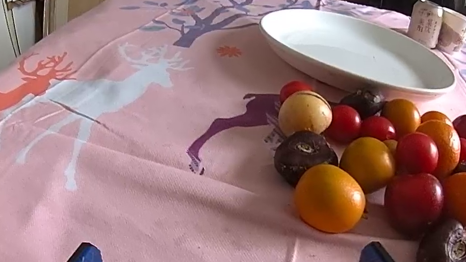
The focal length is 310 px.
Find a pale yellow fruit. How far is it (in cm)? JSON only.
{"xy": [306, 111], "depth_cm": 21.7}
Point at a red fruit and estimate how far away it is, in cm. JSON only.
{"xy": [416, 153], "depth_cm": 17.5}
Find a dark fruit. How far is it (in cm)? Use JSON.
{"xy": [447, 254], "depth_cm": 13.5}
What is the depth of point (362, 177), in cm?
18.3
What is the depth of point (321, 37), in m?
0.414
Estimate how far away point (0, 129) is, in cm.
21.8
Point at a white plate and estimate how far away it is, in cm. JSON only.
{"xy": [351, 54], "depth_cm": 38.6}
